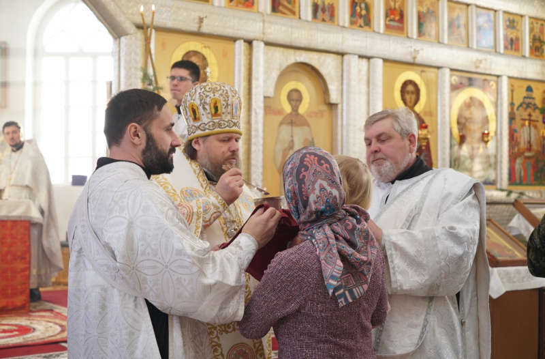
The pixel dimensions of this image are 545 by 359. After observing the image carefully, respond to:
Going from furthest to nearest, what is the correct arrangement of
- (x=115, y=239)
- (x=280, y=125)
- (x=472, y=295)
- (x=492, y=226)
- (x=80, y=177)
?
(x=80, y=177), (x=280, y=125), (x=492, y=226), (x=472, y=295), (x=115, y=239)

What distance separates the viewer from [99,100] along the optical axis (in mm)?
12750

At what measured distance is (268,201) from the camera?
93.8 inches

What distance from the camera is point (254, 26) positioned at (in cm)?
910

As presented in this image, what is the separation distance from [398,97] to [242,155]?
3521 millimetres

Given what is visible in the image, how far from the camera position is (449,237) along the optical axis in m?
2.74

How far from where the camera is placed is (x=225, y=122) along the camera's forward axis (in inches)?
113

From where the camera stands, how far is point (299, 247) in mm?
1955

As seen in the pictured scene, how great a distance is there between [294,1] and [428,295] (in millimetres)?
7725

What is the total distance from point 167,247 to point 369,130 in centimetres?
168

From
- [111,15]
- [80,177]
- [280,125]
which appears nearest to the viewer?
[111,15]

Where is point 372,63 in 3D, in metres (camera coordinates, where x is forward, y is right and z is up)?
(10.35, 1.80, 2.08)

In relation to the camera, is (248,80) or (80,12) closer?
(248,80)

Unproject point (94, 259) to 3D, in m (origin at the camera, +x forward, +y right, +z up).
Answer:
(1.98, -0.61, -0.28)

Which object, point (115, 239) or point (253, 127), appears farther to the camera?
point (253, 127)

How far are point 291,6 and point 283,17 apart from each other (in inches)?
12.1

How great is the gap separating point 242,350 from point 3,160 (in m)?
7.60

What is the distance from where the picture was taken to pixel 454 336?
9.30ft

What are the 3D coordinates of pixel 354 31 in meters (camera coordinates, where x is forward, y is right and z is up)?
(10.19, 1.45, 2.62)

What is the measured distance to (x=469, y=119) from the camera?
1157 cm

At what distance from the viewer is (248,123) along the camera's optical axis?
9031 millimetres

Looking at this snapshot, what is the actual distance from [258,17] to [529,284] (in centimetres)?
620
